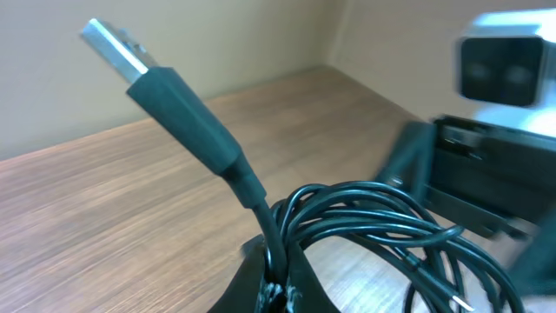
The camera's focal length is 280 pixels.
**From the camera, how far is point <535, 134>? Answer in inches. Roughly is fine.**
I'd say 6 in.

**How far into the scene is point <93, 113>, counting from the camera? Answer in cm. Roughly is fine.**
About 56 cm from the camera.

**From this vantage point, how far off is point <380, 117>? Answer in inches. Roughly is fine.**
Looks like 32 in.

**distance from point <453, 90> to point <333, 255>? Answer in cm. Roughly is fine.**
Around 59 cm, point to point.

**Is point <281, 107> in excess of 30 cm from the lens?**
yes

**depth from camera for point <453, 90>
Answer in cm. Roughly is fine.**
Somewhere near 76 cm.

